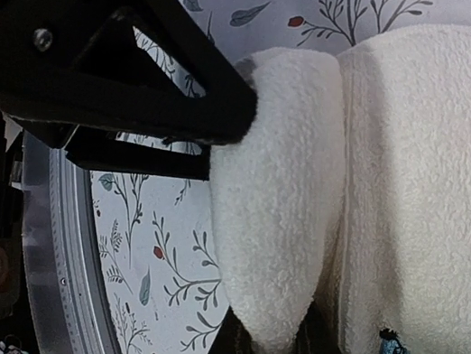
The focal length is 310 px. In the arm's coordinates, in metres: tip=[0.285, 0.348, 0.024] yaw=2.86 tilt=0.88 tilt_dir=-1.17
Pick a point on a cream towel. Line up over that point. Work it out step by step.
Cream towel: pixel (444, 251)
Where the gripper would land: (274, 304)
Gap right in the picture ≈ 0.053 m
Gap up in the picture ≈ 0.016 m
Picture right, in the arm's axes = (cos(yaw), sin(yaw)) = (cos(2.86), sin(2.86)) = (-0.961, 0.278)
Picture up, in the arm's axes = (-sin(yaw), cos(yaw)) = (-0.278, -0.961)
Move = gap right × picture right + gap up × picture up = 0.053 × (-0.961, 0.278) + 0.016 × (-0.278, -0.961) = (-0.055, -0.001) m
Target = tip + move = (0.285, 0.348) + (-0.055, -0.001) = (0.230, 0.347) m
Distance to move = √((-0.055)² + (-0.001)²) = 0.055 m
Already lined up (within 0.02 m)? 0.055 ≥ 0.02, so no
